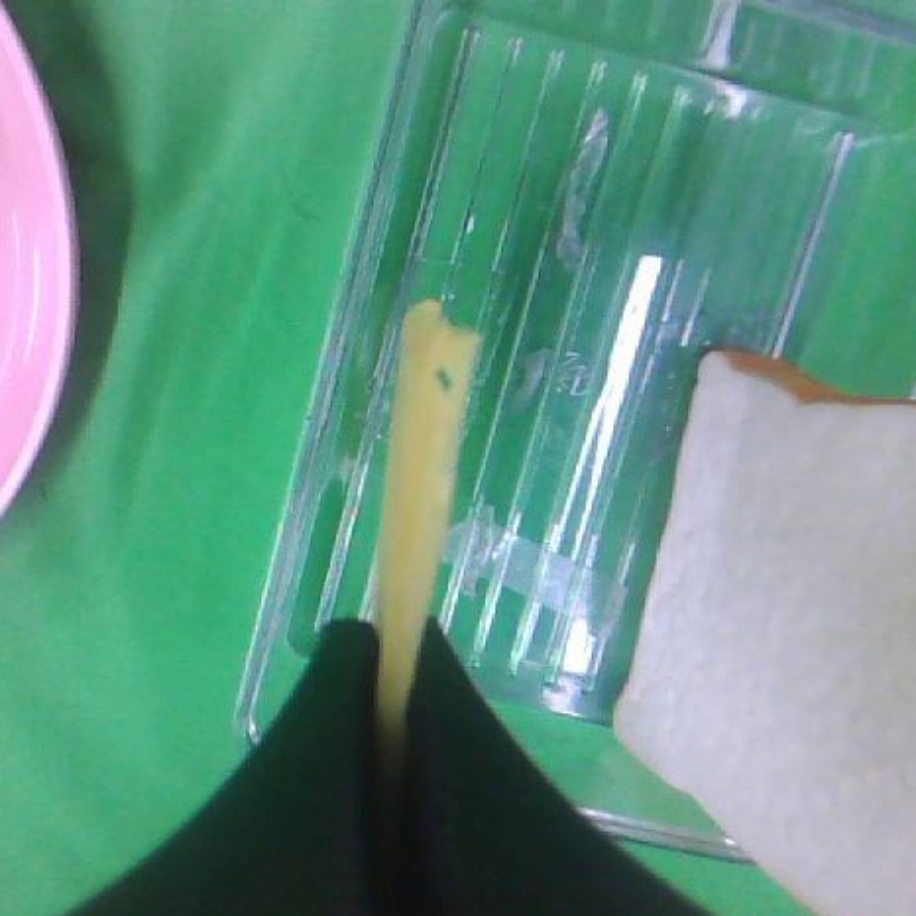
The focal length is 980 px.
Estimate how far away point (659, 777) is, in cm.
25.1
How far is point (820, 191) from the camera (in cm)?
25.7
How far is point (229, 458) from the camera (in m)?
0.262
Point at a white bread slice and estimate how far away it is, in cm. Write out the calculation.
Location: (818, 688)
Edges: (811, 382), (811, 907)
Apparent size = 907 - 382 = 525 px
Real size ≈ 10.8 cm
Distance = focal length × real size / apparent size = 980 × 10.8 / 525 = 20.2 cm
